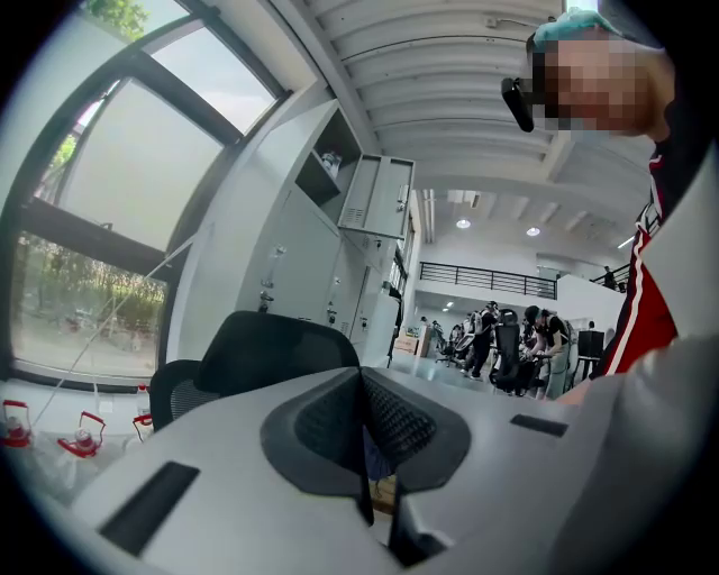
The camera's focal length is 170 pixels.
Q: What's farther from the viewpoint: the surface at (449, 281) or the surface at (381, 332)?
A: surface at (449, 281)
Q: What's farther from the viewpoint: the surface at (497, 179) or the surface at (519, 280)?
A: surface at (519, 280)
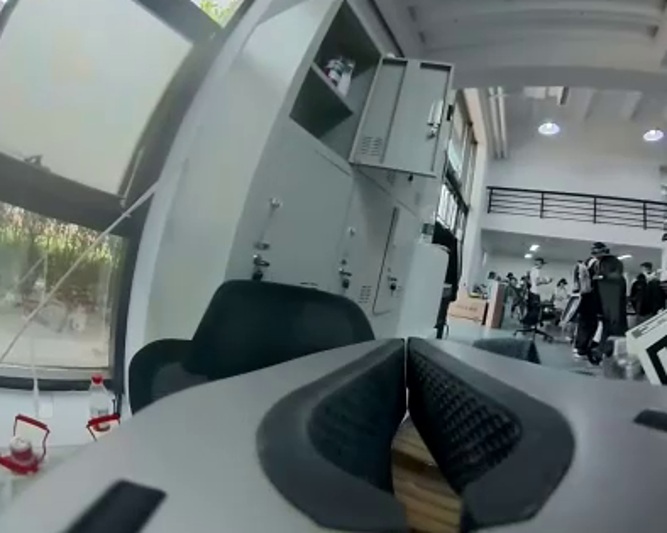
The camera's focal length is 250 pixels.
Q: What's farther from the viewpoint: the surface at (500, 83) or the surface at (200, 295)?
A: surface at (500, 83)
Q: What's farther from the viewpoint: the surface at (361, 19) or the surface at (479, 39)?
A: surface at (479, 39)
